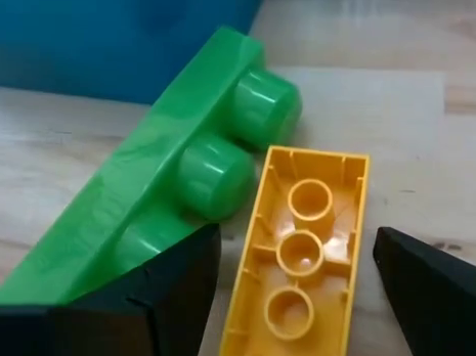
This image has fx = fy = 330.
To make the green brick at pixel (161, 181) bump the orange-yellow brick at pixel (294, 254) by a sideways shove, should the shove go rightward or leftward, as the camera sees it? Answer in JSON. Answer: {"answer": "rightward"}
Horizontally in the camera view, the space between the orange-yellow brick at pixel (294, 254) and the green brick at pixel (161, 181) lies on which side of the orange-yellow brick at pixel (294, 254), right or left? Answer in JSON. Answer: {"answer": "left"}
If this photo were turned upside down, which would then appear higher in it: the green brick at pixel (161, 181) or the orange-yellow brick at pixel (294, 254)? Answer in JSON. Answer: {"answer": "the orange-yellow brick"}
